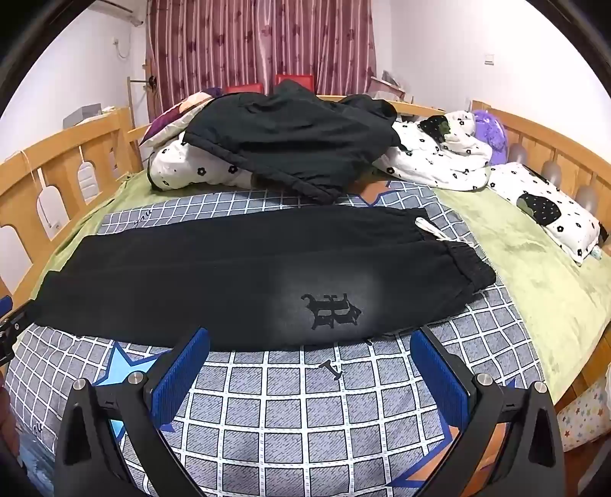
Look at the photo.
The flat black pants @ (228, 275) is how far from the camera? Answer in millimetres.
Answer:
340 millimetres.
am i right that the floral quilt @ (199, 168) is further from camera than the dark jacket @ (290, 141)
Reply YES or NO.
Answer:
YES.
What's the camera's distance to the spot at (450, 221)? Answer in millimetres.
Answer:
461 millimetres.
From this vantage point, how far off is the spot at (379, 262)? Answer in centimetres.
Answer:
34.6 centimetres.
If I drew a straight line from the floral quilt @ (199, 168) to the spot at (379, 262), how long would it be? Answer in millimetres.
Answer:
559 millimetres.
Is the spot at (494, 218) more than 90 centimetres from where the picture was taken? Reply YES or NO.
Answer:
NO.
